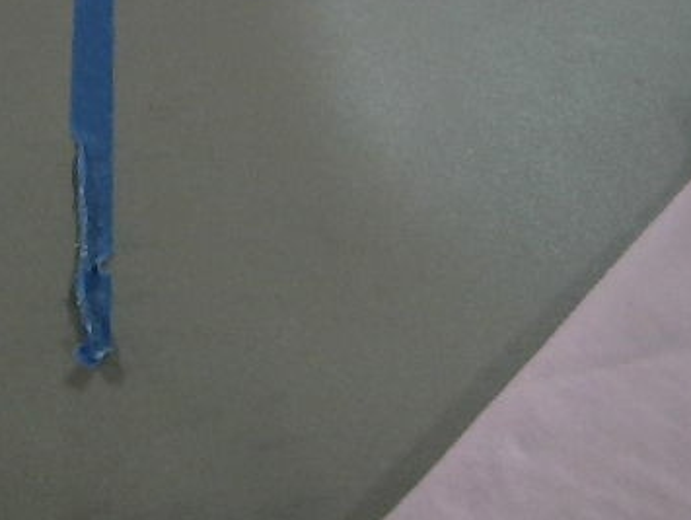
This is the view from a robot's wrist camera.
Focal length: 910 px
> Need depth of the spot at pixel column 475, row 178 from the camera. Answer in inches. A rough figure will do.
8 in
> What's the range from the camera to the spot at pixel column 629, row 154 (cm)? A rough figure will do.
22 cm
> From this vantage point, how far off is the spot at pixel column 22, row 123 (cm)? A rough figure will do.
20 cm
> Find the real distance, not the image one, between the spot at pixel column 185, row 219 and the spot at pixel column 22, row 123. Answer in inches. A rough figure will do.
2 in
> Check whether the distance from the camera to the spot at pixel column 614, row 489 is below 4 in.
No
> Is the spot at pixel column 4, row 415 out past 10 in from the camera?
No
